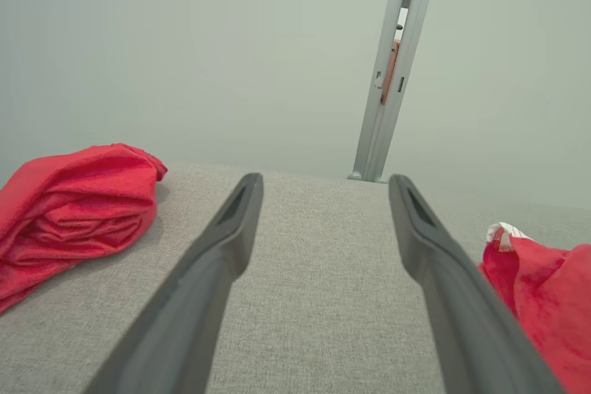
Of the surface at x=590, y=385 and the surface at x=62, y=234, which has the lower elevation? surface at x=590, y=385
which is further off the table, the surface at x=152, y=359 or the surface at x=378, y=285 surface at x=152, y=359
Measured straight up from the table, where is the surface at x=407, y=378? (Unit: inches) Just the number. 0.0
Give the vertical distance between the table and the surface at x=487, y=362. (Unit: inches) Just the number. 6.6
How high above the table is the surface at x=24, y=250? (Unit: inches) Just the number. 1.4
